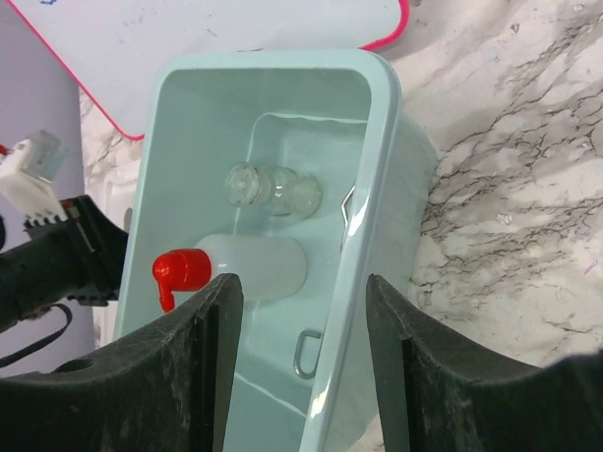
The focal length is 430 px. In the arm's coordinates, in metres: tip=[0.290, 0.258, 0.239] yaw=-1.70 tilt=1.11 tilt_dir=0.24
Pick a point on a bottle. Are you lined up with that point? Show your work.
Bottle: pixel (262, 267)
Spot straight below the gripper: (482, 279)
Error right in the image ≈ -0.164 m
Error up in the image ≈ 0.013 m
Image right, in the arm's axes = (cos(yaw), sin(yaw)) = (cos(-1.70), sin(-1.70)) = (-0.129, -0.992)
Image up, in the arm's axes = (-sin(yaw), cos(yaw)) = (0.992, -0.129)
Move = error right · image right + error up · image up = -0.164 · (-0.129, -0.992) + 0.013 · (0.992, -0.129) = (0.034, 0.161) m
Target = tip + move = (0.290, 0.258) + (0.034, 0.161) = (0.324, 0.419) m
Length of the move = √(0.034² + 0.161²) = 0.165 m
Lined up (within 0.02 m)? 0.165 ≥ 0.02, so no
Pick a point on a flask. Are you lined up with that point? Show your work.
Flask: pixel (276, 192)
Spot straight below the gripper: (482, 279)
Error right in the image ≈ -0.153 m
Error up in the image ≈ 0.079 m
Image right, in the arm's axes = (cos(yaw), sin(yaw)) = (cos(-1.70), sin(-1.70)) = (-0.129, -0.992)
Image up, in the arm's axes = (-sin(yaw), cos(yaw)) = (0.992, -0.129)
Move = error right · image right + error up · image up = -0.153 · (-0.129, -0.992) + 0.079 · (0.992, -0.129) = (0.098, 0.142) m
Target = tip + move = (0.290, 0.258) + (0.098, 0.142) = (0.388, 0.400) m
Length of the move = √(0.098² + 0.142²) = 0.173 m
Lined up (within 0.02 m)? 0.173 ≥ 0.02, so no
